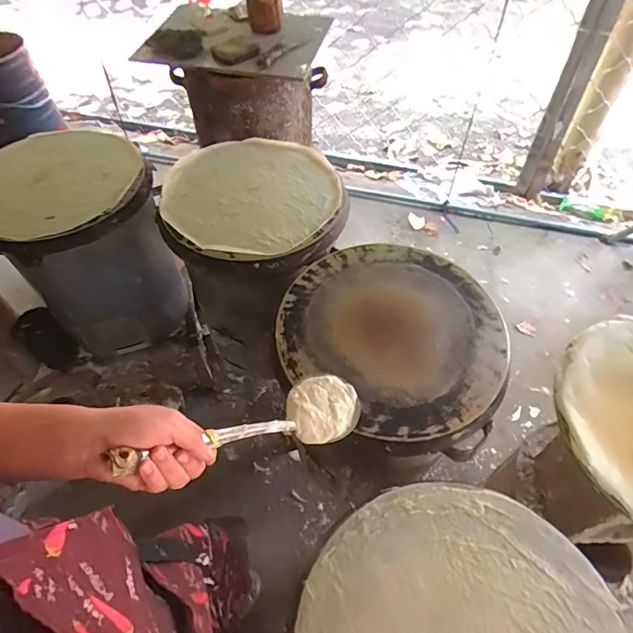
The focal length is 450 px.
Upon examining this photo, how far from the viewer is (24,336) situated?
117.4cm

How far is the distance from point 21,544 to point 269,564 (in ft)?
4.18

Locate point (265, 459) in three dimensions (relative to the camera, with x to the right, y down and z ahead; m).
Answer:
(-0.165, 0.465, 1.452)

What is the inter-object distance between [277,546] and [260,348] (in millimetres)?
693

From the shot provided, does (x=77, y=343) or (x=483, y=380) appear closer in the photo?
(x=483, y=380)

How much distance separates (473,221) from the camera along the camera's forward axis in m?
2.13

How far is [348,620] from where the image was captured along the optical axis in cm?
52.9

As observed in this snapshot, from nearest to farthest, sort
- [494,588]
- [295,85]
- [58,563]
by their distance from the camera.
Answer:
1. [58,563]
2. [494,588]
3. [295,85]

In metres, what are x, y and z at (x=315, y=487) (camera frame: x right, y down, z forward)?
(-0.005, 0.551, 1.438)

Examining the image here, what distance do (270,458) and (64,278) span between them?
82.1 centimetres

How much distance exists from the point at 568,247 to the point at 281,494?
1631 mm

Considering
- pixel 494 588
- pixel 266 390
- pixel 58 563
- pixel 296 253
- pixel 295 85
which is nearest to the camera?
pixel 58 563

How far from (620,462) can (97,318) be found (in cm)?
115.8

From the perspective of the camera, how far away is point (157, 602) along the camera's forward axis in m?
0.43

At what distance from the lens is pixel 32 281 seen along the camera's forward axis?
103.8 centimetres

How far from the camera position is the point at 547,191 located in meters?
2.30

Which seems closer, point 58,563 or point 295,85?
point 58,563

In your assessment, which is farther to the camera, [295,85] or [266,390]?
[266,390]

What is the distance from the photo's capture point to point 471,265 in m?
2.00

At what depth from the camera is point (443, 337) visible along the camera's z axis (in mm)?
768

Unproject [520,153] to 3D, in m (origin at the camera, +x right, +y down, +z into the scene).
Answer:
(1.174, -0.938, 2.564)

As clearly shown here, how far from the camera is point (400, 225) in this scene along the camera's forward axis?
85.40 inches

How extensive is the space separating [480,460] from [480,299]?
0.83 metres
